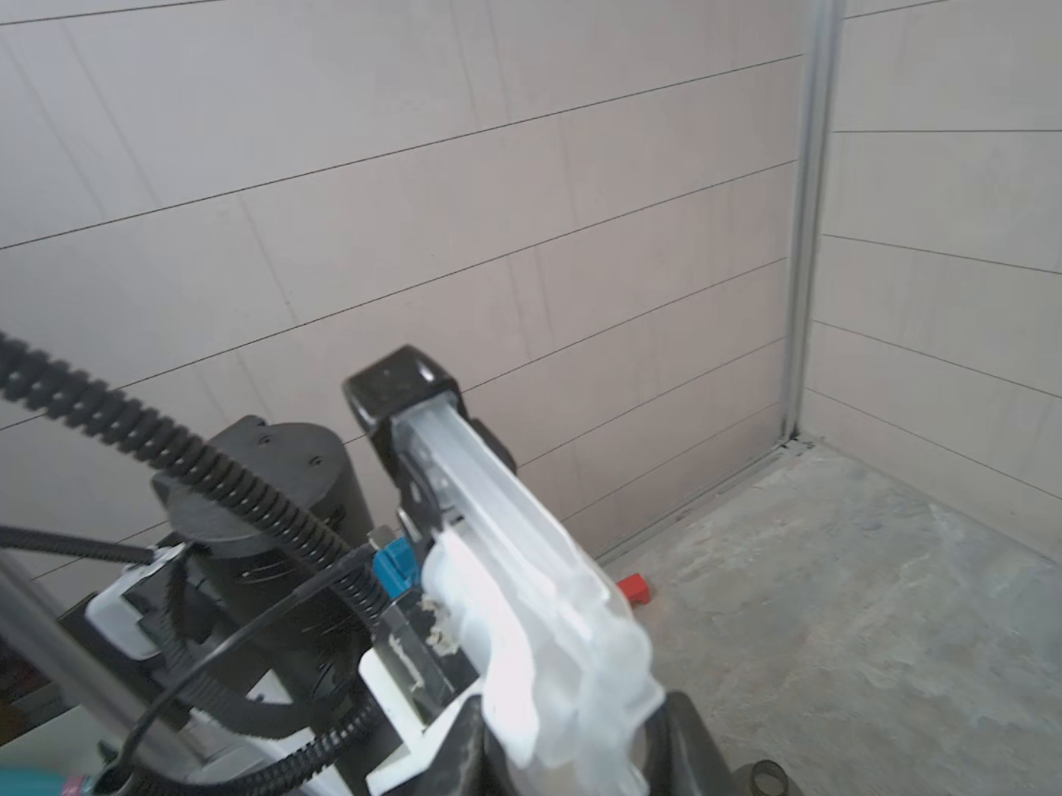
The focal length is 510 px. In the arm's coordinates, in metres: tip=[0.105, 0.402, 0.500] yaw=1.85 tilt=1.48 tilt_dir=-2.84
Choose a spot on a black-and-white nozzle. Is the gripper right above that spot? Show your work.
Black-and-white nozzle: pixel (536, 597)
Where the gripper would land: (576, 718)
Gap right in the image ≈ 0.000 m
Gap up in the image ≈ -0.002 m
Image right, in the arm's axes = (cos(yaw), sin(yaw)) = (cos(1.85), sin(1.85)) = (-0.276, 0.961)
Image up, in the arm's axes = (-sin(yaw), cos(yaw)) = (-0.961, -0.276)
Move = gap right × image right + gap up × image up = 0.000 × (-0.276, 0.961) + (-0.002) × (-0.961, -0.276) = (0.002, 0.001) m
Target = tip + move = (0.105, 0.402) + (0.002, 0.001) = (0.107, 0.403) m
Distance to move = √(0.002² + 0.001²) = 0.002 m
Lined up (within 0.02 m)? 0.002 < 0.02, so yes
